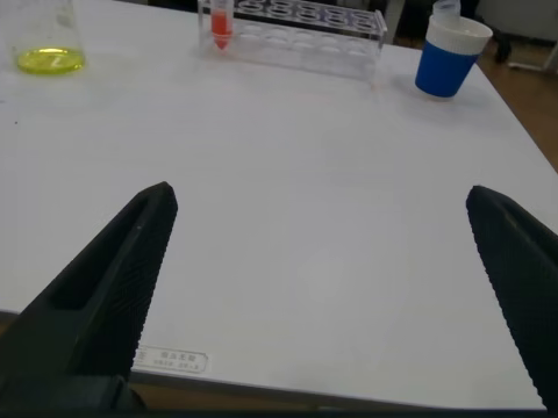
Work out which of pixel (365, 224) and pixel (367, 164) is closer to the camera. Pixel (365, 224).
the depth at pixel (344, 23)? Roughly is fine. 49 cm.
I'd like to know which is nearer the camera: pixel (355, 70) or pixel (143, 153). Pixel (143, 153).
Answer this for the image: pixel (117, 184) closer to the camera than pixel (230, 254)? Return a boolean. False
